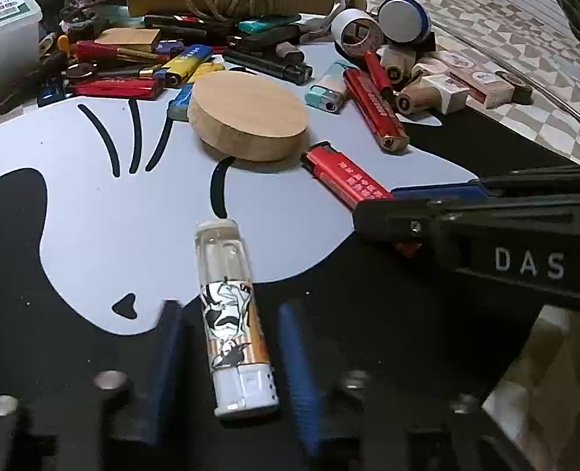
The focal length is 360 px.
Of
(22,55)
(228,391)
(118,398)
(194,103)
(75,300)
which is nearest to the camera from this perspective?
(118,398)

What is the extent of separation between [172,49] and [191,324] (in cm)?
25.0

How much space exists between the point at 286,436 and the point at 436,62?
33.5 cm

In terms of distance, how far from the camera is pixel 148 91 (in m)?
0.218

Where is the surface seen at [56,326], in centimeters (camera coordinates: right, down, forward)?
(-8.5, 3.6, 11.2)

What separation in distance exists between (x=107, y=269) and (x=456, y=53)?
0.400 m

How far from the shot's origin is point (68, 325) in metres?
0.113

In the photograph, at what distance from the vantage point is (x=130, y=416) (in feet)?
0.218

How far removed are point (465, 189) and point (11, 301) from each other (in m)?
0.196

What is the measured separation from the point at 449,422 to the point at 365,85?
0.730ft

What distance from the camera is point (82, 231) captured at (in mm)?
142

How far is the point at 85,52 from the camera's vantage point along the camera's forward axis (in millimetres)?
224

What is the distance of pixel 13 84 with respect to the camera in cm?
21.7

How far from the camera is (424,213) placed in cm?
12.6

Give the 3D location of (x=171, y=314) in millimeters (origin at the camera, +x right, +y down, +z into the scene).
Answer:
(-36, 25, 107)

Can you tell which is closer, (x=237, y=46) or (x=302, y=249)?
(x=302, y=249)

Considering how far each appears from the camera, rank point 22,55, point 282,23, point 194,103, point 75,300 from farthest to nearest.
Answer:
point 282,23 > point 22,55 > point 194,103 > point 75,300

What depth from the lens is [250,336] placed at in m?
0.111

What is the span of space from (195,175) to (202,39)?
190mm

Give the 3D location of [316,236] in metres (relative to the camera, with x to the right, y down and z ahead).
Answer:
(0.012, 0.000, 0.160)

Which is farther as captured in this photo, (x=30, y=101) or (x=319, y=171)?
(x=30, y=101)

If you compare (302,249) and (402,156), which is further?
(402,156)

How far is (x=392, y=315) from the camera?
0.453 ft
